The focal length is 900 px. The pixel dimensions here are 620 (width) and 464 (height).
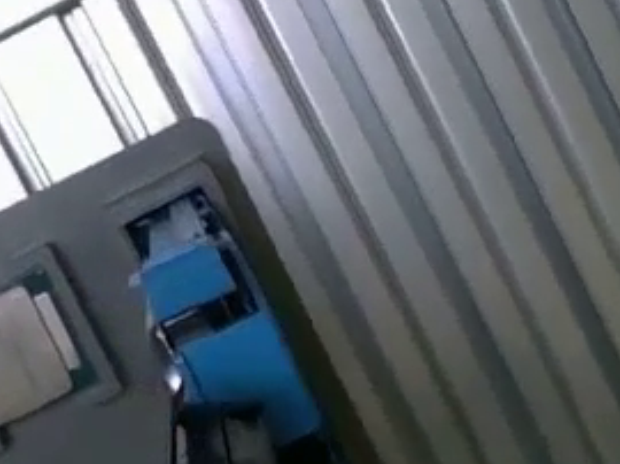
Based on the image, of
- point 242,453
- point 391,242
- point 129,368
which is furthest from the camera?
point 391,242

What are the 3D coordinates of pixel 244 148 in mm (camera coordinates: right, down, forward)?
(-24, -31, 329)

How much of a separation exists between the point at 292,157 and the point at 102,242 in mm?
76

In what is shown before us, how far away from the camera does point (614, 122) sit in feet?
1.164

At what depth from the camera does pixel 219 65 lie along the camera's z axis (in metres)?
0.325

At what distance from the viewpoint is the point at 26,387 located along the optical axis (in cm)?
30.5

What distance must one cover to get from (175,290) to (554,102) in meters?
0.218

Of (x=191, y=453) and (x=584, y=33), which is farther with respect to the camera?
(x=584, y=33)

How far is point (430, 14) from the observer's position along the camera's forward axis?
340 mm

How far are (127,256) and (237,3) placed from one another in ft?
0.327

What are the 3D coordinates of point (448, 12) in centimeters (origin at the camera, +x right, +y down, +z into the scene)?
(5.0, -8.1, 34.0)

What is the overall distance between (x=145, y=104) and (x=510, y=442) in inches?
7.37

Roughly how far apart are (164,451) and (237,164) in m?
0.108

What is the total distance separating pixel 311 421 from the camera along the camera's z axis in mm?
171

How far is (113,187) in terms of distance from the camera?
314mm

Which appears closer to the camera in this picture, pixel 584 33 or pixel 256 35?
pixel 256 35

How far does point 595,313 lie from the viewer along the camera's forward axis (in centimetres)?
36.3

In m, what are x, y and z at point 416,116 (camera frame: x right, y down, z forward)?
(0.038, -0.043, 0.340)

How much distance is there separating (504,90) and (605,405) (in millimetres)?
125

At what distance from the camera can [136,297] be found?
1.047ft

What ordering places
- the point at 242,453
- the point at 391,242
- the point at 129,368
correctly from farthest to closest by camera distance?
the point at 391,242 > the point at 129,368 > the point at 242,453

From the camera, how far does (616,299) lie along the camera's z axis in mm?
363

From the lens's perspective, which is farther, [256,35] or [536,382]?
[536,382]
